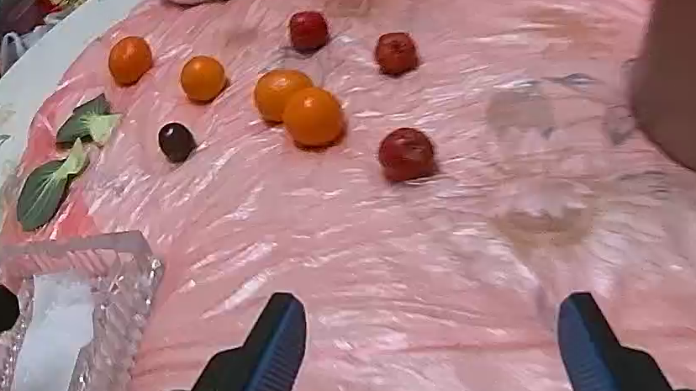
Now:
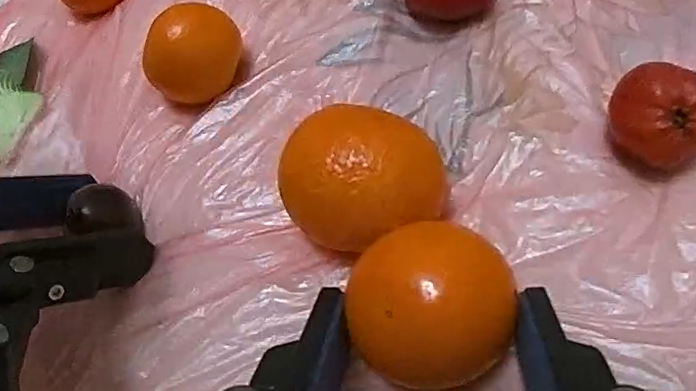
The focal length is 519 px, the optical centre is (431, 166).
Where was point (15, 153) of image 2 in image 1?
[110, 140]
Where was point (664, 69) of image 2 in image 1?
[392, 33]
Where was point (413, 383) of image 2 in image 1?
[311, 135]
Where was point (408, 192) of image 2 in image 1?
[301, 88]
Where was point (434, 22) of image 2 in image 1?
[305, 50]
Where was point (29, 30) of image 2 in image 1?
[93, 94]
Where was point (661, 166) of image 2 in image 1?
[397, 68]
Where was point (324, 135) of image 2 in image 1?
[269, 78]
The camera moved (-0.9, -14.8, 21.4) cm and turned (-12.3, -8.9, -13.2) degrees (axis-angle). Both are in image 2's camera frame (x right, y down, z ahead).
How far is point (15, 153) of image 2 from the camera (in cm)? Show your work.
In image 1: (110, 140)
Lens distortion: too large to triangulate
Depth by eye ≈ 16.5 cm
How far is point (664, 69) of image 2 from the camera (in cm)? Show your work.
In image 1: (392, 33)
Lens distortion: too large to triangulate
Depth by eye ≈ 13.5 cm
